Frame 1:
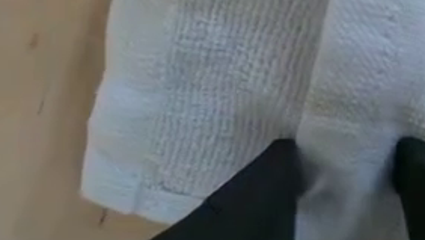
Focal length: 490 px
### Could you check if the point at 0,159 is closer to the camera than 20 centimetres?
yes

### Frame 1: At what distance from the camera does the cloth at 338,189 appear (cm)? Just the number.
11

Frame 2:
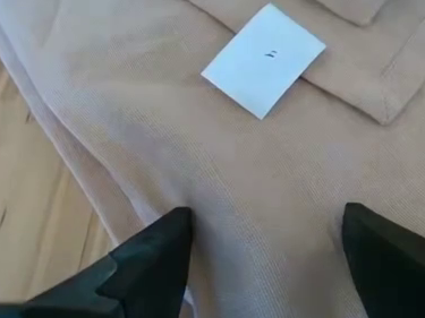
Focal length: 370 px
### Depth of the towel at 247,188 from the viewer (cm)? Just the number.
11

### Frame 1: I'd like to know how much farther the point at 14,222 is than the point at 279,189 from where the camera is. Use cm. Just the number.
4

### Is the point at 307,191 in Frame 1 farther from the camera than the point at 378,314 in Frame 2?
yes

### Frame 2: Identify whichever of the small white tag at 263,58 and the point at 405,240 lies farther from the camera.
small white tag at 263,58

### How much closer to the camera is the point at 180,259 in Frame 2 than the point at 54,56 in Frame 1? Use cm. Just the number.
2

